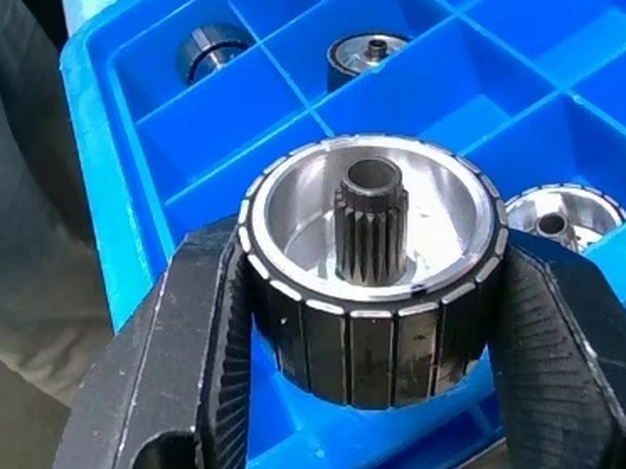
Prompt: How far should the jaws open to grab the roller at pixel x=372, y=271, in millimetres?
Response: About 32 mm.

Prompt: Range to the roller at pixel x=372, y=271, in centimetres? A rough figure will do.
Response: About 8 cm.

